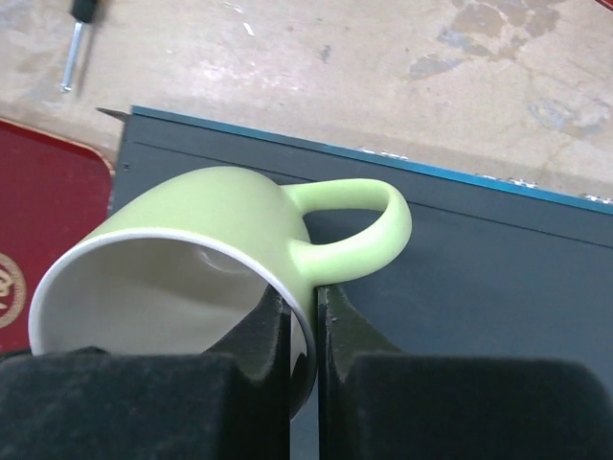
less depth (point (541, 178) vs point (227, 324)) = point (227, 324)
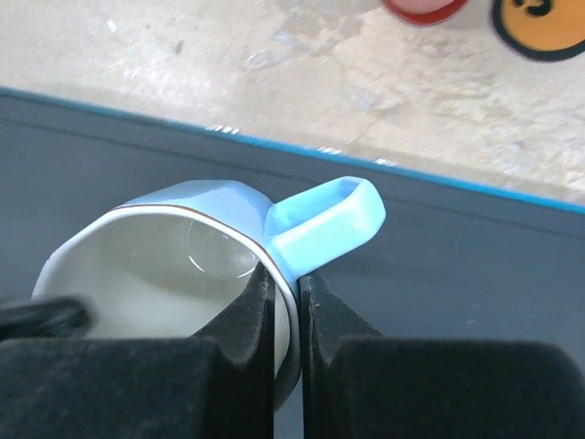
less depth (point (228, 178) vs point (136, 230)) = point (136, 230)
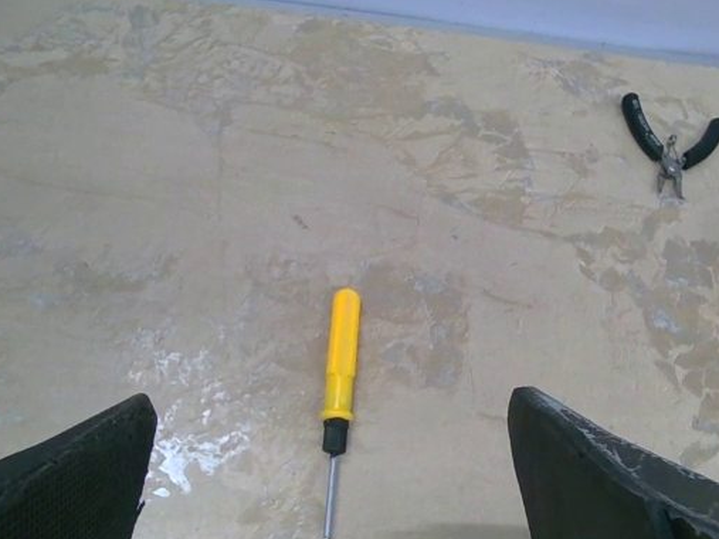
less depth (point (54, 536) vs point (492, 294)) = point (54, 536)
